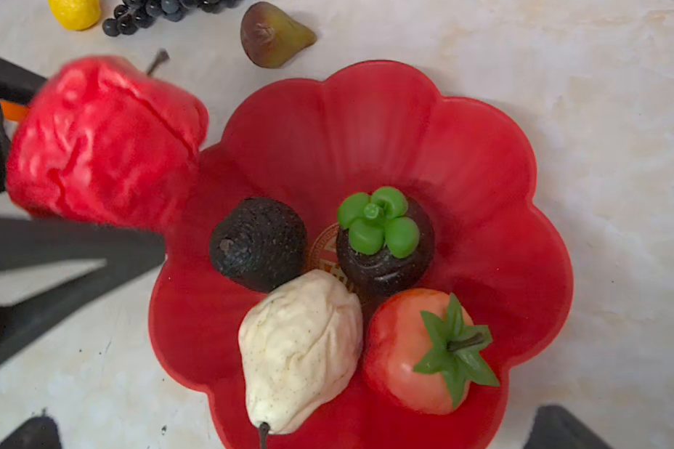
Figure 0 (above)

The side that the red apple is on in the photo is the left.
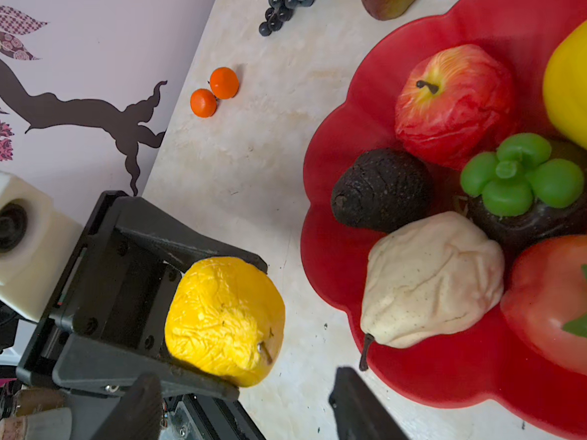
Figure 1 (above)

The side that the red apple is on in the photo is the right.
